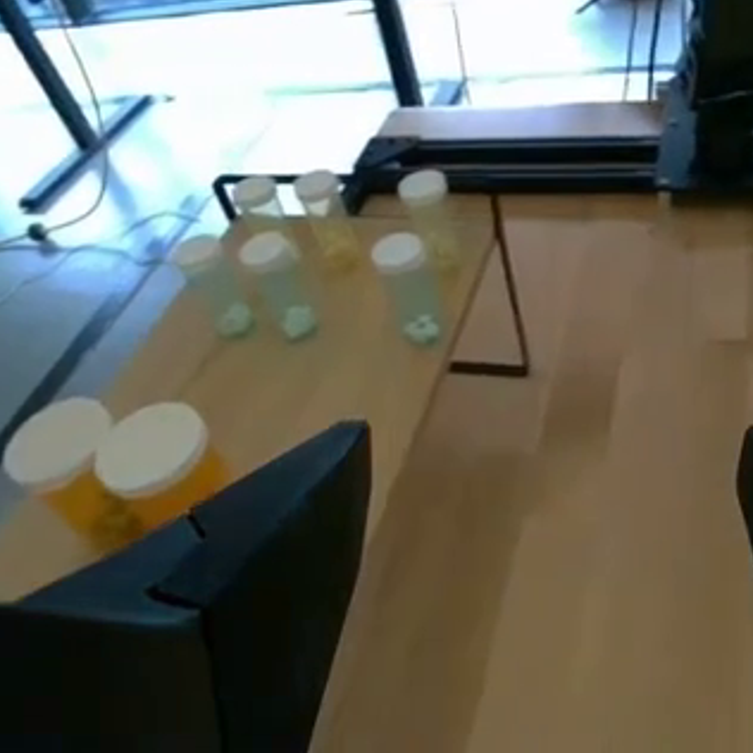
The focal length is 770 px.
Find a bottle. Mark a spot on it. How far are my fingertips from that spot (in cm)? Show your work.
Where the fingertips would meet: pixel (559, 467), depth ≈ 11.0 cm
Bottle: pixel (268, 253), depth ≈ 41.1 cm
Ahead = object depth - fingertip depth = 41.1 - 11.0 = 30.1 cm
Right of the fingertips ≈ -12.7 cm
Down from the fingertips ≈ -6.1 cm
Straight-line distance = √(ahead² + right² + down²) = √(30.1² + (-12.7)² + (-6.1)²) = 33.2 cm
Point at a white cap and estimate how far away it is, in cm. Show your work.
Pixel: (151, 453)
Opposite edges: (98, 476), (202, 424)
Size in pixels = √((202 - 98)² + (476 - 424)²) = 116 px
Real size ≈ 4.5 cm
Depth = focal length · real size / size in pixels = 770 · 4.5 / 116 = 29.9 cm
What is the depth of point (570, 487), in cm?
52.4
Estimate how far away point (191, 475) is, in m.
0.317
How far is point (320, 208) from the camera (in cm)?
46.3
